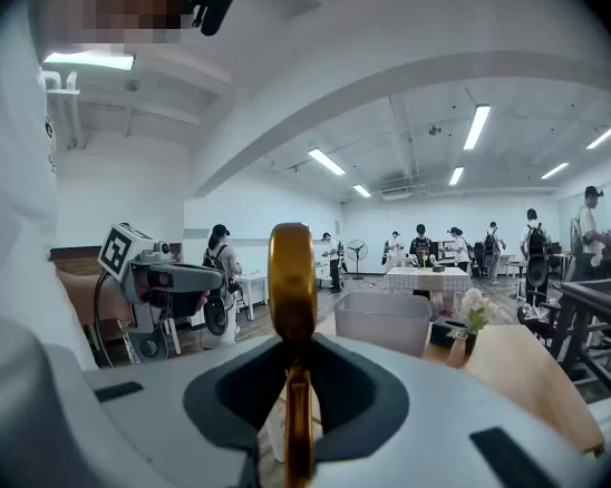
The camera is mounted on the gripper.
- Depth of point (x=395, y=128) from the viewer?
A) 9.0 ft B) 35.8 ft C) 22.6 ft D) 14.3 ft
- A)
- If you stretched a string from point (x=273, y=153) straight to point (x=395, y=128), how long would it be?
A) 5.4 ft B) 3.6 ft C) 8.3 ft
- C)
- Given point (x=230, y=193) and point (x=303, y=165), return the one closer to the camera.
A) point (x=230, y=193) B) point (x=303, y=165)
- A)
